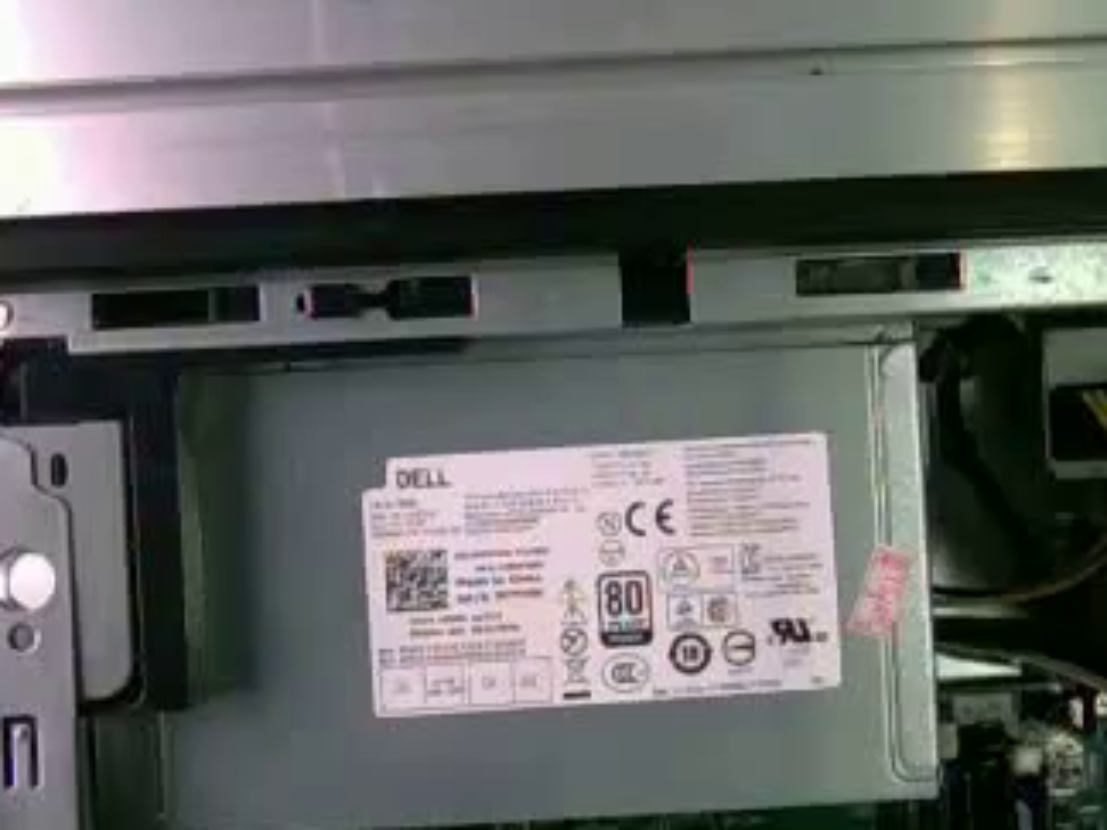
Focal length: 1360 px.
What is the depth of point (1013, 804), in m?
0.349
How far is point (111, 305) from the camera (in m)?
0.214
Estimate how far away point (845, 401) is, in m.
0.225
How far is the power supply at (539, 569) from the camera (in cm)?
22.5
